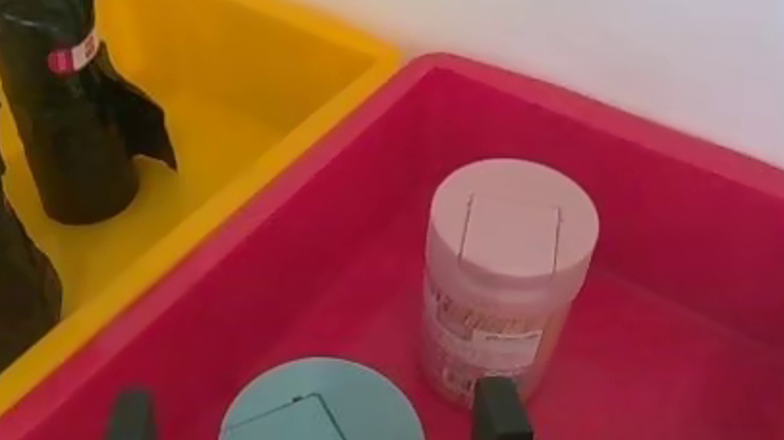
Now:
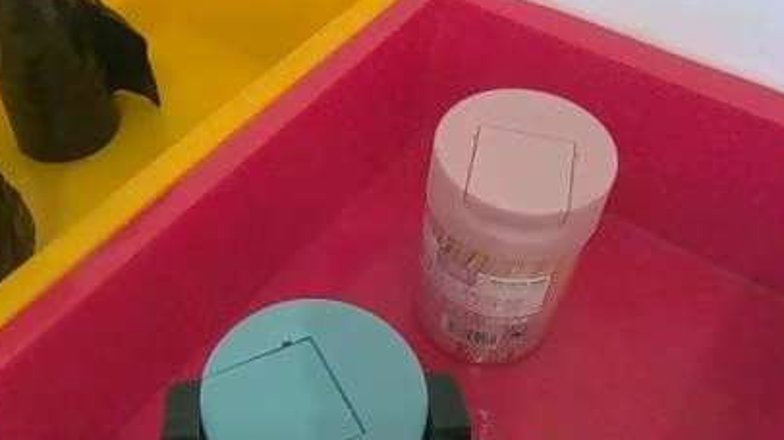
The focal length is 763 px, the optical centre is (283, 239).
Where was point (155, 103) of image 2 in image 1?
[172, 167]
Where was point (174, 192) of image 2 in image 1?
[193, 257]
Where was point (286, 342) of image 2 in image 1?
[296, 397]
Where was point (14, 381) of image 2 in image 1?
[49, 434]
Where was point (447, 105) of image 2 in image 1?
[443, 173]
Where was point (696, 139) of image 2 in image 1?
[675, 201]
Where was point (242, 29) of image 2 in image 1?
[252, 97]
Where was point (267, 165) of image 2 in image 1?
[278, 230]
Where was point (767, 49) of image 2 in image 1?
[737, 118]
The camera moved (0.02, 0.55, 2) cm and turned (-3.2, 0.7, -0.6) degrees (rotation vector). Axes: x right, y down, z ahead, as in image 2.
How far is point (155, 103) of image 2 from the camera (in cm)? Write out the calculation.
Same point in image 1: (172, 167)
Lens distortion: small
Without the rotation = (172, 167) rotated by (3.2, -0.7, 0.6) degrees = (163, 122)
Disparity in y = 122 - 103 = 19 px
Pixels from centre = 122 - 239 = -117 px
Depth = (focal length × move down - pixels from centre × move ahead) / disparity = (763 × 0.55 - (-117) × 2) / 19 = (419.65 - (-234)) / 19 = 653.65 / 19 = 34.4 cm
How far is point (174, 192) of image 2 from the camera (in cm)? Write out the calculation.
Same point in image 1: (193, 257)
Lens distortion: small
Without the rotation = (193, 257) rotated by (3.2, -0.7, 0.6) degrees = (184, 213)
Disparity in y = 213 - 192 = 21 px
Pixels from centre = 213 - 239 = -26 px
Depth = (focal length × move down - pixels from centre × move ahead) / disparity = (763 × 0.55 - (-26) × 2) / 21 = (419.65 - (-52)) / 21 = 471.65 / 21 = 22.5 cm
